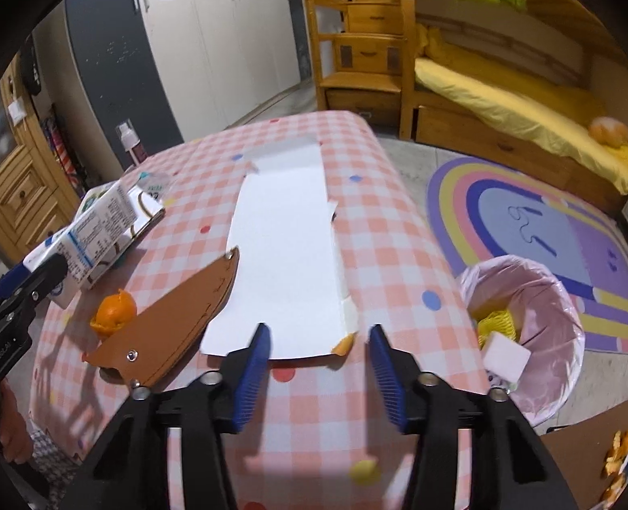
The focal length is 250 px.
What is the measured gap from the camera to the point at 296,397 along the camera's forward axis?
111 mm

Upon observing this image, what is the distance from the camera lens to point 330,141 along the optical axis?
27.7 centimetres

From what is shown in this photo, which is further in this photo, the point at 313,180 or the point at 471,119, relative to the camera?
the point at 471,119

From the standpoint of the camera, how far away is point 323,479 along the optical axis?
0.267ft

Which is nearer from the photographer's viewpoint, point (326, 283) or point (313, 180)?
point (326, 283)

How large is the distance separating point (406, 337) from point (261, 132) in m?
0.329

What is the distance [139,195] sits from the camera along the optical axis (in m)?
0.224

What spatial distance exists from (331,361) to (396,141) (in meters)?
1.238

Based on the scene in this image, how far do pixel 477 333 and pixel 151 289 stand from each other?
1.568 feet

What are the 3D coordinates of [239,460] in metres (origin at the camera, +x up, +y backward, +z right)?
(-0.103, -0.090, -0.039)

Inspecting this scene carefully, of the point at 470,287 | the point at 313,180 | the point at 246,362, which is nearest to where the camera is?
the point at 246,362

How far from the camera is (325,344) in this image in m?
0.122

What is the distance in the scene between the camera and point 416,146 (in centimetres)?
106.5

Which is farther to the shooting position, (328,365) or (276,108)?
(276,108)

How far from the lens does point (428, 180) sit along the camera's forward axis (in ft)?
2.904

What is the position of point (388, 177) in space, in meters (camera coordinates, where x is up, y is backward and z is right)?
(0.079, -0.234, 0.074)

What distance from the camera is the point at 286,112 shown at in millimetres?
1564

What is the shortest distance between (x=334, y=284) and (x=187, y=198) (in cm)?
19.4

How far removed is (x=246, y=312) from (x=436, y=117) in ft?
3.983

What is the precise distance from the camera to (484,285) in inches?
13.31

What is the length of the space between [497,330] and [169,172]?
60.1cm

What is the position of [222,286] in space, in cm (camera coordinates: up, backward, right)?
(-1.9, -14.9, -5.8)

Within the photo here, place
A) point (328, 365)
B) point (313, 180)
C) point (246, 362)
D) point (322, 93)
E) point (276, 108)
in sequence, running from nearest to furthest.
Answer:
1. point (246, 362)
2. point (328, 365)
3. point (313, 180)
4. point (322, 93)
5. point (276, 108)
